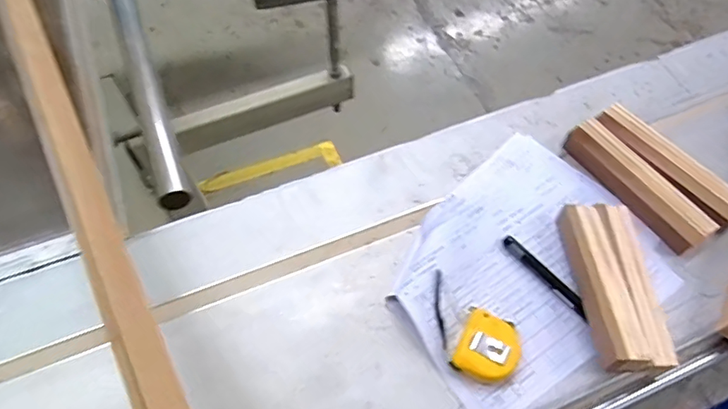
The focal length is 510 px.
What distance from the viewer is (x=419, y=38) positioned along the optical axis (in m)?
2.010

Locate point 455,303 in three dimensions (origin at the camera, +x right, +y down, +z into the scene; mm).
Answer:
(102, 111, 574)

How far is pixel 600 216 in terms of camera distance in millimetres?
604

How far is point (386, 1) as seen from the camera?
2104 mm

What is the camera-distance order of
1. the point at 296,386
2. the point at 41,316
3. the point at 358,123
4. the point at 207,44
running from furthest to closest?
the point at 207,44, the point at 358,123, the point at 41,316, the point at 296,386

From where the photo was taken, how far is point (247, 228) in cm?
62.9

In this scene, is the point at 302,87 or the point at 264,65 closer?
the point at 302,87

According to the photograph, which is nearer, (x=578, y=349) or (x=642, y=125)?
(x=578, y=349)

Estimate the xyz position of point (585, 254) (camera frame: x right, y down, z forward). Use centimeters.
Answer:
(24.6, 5.5, 57.2)

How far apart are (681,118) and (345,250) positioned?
51.4cm

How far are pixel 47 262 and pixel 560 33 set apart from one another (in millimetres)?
1904

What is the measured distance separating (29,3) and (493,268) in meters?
0.696

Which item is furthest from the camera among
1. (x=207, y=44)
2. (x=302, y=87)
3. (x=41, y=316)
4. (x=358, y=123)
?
(x=207, y=44)

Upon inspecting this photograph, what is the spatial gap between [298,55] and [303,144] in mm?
540

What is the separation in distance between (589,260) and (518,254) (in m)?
0.077

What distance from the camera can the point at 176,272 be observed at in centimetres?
59.7

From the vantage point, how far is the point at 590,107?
28.90 inches

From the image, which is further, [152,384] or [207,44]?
[207,44]

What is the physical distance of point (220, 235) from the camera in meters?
0.625

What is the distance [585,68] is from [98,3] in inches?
66.54

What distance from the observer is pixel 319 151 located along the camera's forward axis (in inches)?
68.57

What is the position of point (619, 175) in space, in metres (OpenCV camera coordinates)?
(0.318, -0.036, 0.641)

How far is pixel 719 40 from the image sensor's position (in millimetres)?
800
